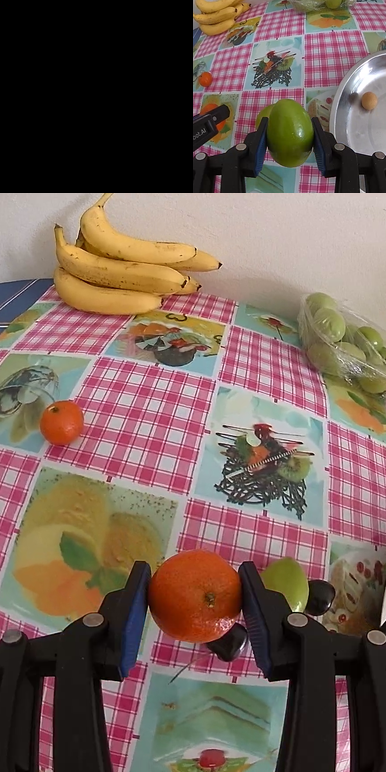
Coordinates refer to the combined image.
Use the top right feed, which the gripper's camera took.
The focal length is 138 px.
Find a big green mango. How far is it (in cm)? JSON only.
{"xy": [290, 135], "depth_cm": 8.8}
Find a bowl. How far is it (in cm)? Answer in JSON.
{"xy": [349, 83], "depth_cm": 18.3}
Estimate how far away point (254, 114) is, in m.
0.235
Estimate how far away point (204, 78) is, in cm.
28.2
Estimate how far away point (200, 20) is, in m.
0.362
